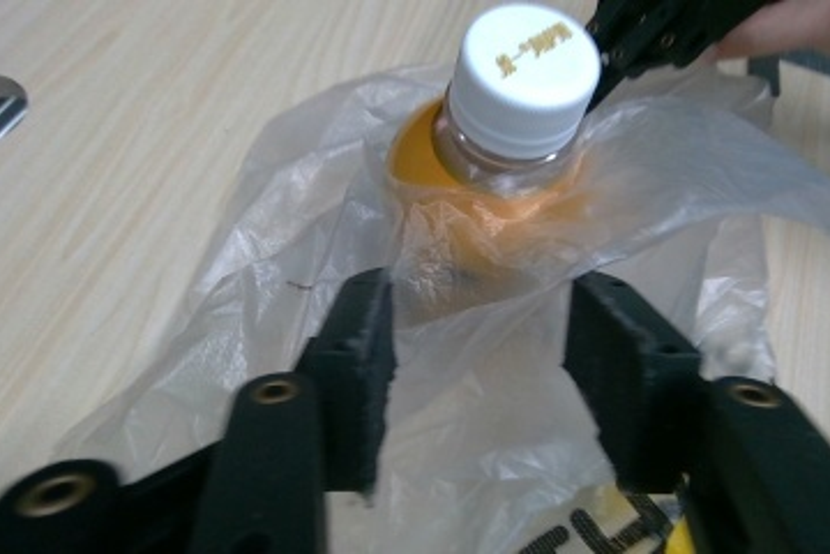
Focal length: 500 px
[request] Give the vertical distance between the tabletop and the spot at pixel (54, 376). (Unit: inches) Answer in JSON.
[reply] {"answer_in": 0.0}
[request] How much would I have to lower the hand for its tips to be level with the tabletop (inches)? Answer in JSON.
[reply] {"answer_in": 5.3}
